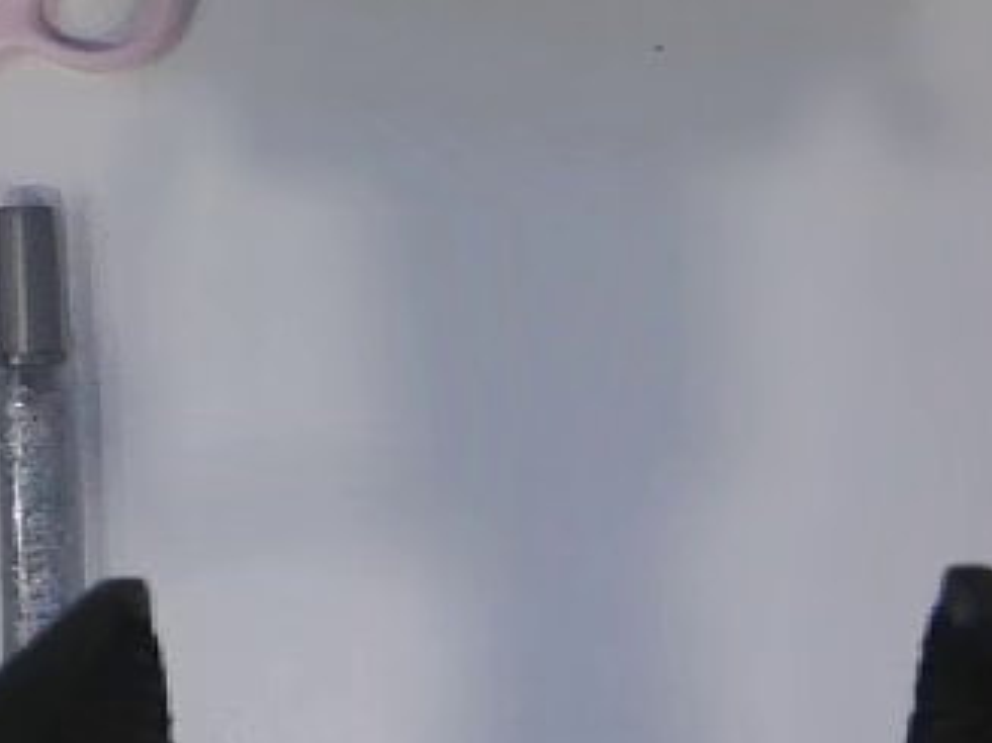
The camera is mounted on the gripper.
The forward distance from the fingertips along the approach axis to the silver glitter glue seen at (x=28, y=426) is 16.7 cm.
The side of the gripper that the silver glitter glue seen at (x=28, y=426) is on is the left.
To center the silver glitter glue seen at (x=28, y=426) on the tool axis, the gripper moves 10.0 cm left and 7.4 cm down.
